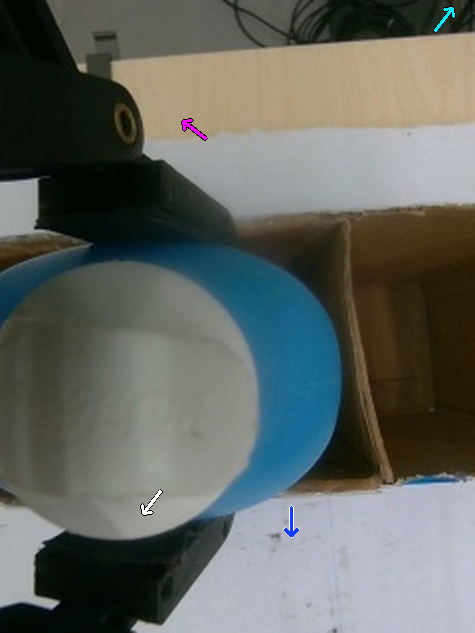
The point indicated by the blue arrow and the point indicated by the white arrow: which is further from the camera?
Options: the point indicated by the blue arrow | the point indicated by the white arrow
the point indicated by the blue arrow
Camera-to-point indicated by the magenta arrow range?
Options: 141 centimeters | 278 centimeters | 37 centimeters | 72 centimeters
37 centimeters
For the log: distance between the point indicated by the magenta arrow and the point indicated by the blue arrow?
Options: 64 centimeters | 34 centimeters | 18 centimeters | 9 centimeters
34 centimeters
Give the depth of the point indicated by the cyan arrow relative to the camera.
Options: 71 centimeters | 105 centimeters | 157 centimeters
105 centimeters
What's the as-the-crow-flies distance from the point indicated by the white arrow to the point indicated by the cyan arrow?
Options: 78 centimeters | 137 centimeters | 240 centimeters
137 centimeters
